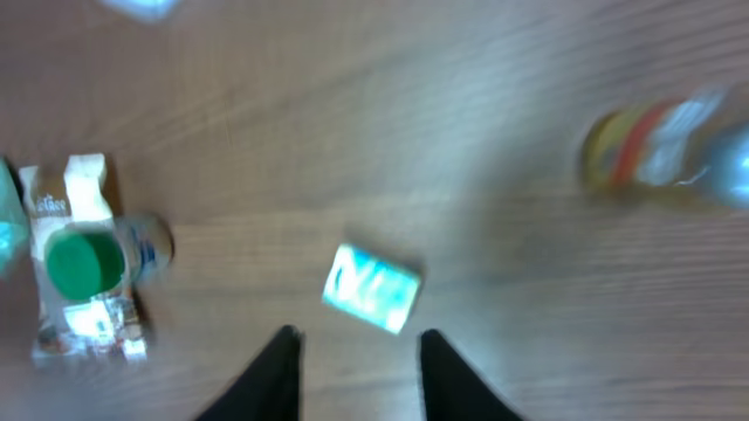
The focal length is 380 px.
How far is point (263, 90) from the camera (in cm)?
34.4
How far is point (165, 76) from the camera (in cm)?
37.2
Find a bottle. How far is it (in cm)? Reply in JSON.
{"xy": [664, 156], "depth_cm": 18.0}
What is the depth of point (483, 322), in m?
0.321
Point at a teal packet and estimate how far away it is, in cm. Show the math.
Position in the image: (370, 290)
Edge pixels: (332, 271), (412, 307)
Span in pixels = √((412 − 332)² + (307 − 271)²) = 88 px
Real span ≈ 7.3 cm
Distance from the camera = focal length × real span / span in pixels = 380 × 7.3 / 88 = 31.5 cm
